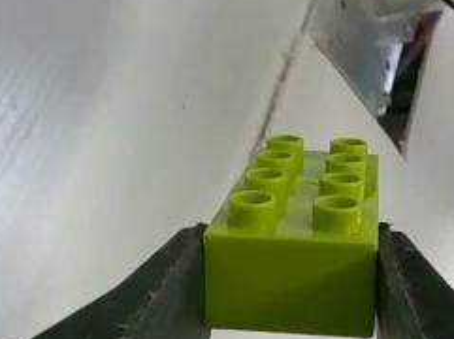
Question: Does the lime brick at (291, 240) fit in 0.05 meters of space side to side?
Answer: Yes

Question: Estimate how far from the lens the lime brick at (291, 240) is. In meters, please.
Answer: 0.132 meters

